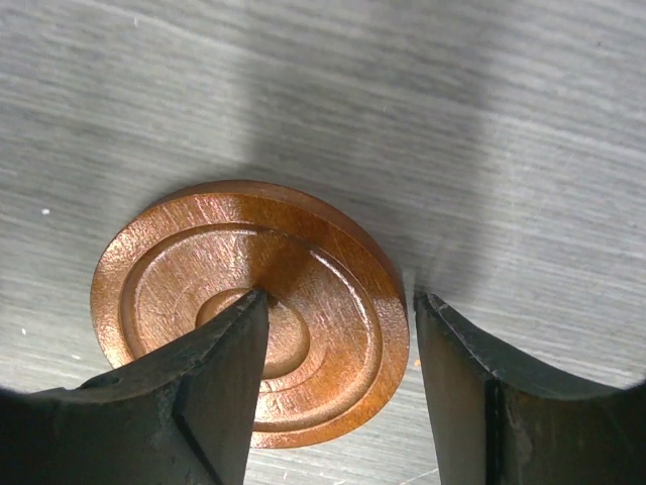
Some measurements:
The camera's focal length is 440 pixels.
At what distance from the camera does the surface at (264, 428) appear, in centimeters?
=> around 17.2 cm
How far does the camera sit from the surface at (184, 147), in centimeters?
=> around 13.4 cm
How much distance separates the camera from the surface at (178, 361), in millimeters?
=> around 88 mm
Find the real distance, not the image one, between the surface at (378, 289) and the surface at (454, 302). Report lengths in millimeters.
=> around 30 mm
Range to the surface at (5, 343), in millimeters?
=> around 180 mm
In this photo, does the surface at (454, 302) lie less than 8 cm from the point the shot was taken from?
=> no
